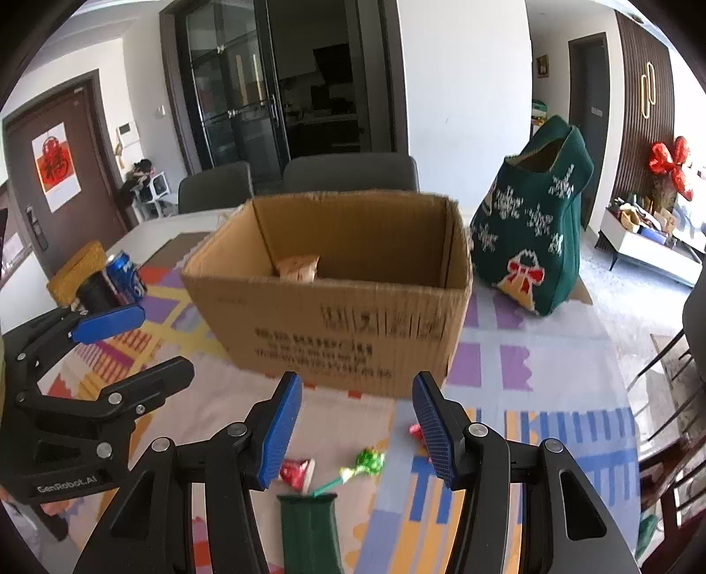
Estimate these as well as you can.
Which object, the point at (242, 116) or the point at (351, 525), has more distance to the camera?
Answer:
point at (242, 116)
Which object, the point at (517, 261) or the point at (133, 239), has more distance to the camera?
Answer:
point at (133, 239)
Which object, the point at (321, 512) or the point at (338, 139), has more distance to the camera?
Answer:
point at (338, 139)
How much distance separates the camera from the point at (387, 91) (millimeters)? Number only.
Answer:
1086
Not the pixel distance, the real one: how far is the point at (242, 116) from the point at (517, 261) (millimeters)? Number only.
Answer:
1798
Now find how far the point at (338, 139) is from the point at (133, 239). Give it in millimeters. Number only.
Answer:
2926
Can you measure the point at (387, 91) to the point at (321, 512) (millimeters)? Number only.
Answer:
1577
